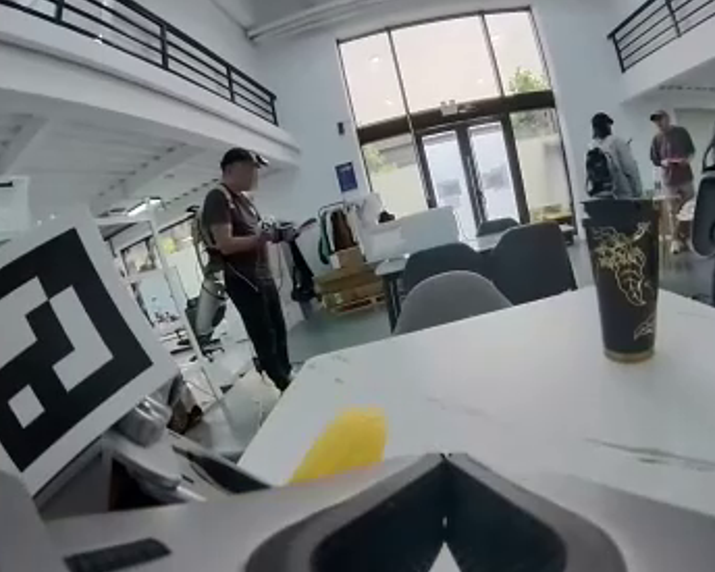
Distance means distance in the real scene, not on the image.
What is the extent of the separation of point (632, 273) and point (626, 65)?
6.29 meters

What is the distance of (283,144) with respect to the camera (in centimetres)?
498.5

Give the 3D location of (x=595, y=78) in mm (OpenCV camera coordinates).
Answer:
(3707, -3629, 3742)

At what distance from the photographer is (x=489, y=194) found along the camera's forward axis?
5.01m

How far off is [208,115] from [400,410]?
386.7 centimetres

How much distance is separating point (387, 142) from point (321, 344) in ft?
11.71

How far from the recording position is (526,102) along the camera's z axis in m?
4.46

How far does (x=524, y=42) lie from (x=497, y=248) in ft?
17.75

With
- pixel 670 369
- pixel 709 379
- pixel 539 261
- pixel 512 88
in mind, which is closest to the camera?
pixel 709 379

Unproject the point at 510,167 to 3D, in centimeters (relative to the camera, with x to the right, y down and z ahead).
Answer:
(254.3, -211.3, 482.9)

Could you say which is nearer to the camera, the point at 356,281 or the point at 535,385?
the point at 535,385

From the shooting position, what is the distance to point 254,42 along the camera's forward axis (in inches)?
193.21

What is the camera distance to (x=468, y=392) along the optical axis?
0.35m

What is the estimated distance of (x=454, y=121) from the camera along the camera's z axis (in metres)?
4.84

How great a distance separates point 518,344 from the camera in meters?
0.42

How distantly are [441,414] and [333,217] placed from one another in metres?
4.88

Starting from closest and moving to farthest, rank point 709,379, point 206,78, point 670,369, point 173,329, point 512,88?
point 709,379
point 670,369
point 173,329
point 206,78
point 512,88

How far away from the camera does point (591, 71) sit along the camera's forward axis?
374.1cm

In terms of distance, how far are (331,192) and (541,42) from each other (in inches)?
175.76

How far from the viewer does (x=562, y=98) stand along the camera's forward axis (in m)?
4.01

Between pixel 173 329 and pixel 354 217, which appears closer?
pixel 173 329

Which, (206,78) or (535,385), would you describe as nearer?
(535,385)

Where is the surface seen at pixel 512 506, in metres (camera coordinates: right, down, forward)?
(0.039, 0.061, 0.066)
